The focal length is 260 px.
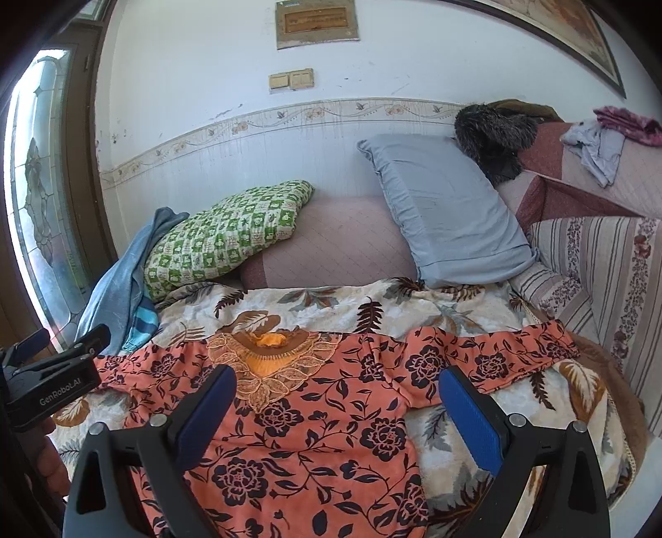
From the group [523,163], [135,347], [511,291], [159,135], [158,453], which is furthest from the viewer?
[159,135]

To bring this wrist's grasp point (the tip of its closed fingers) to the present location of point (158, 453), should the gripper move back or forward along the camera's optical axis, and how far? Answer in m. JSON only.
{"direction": "back", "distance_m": 0.080}

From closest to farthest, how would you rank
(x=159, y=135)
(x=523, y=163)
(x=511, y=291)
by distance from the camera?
(x=511, y=291) → (x=523, y=163) → (x=159, y=135)

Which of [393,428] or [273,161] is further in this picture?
[273,161]

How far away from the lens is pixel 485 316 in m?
0.52

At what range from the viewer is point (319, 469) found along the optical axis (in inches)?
10.38

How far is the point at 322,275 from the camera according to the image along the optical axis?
2.390 feet

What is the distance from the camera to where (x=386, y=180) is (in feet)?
2.30

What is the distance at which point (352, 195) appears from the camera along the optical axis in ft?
3.05

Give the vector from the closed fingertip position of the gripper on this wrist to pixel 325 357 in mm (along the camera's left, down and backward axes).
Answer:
(20, 87, -336)

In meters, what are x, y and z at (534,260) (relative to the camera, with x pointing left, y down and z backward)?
(-0.584, -0.090, -0.575)

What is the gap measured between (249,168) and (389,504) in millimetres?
1073

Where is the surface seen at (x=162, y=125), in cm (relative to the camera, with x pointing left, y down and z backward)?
(78.1, -75.3, -76.2)

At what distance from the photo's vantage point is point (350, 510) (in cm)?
21.3

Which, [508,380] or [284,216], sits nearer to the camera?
[508,380]

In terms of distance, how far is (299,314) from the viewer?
603mm

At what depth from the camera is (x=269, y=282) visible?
2.426 feet

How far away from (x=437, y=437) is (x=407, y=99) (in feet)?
3.41

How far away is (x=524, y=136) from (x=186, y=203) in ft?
4.45

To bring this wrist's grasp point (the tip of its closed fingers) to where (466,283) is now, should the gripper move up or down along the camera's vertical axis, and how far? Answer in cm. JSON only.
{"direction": "up", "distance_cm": 5.6}

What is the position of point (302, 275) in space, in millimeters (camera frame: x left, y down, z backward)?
(95, -48, -730)

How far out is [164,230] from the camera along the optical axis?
695 millimetres

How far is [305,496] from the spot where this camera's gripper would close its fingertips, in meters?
0.24

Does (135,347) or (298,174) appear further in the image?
(298,174)

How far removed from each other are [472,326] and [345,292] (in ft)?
1.06

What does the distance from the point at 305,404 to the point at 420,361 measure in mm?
202

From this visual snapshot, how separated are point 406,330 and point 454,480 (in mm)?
330
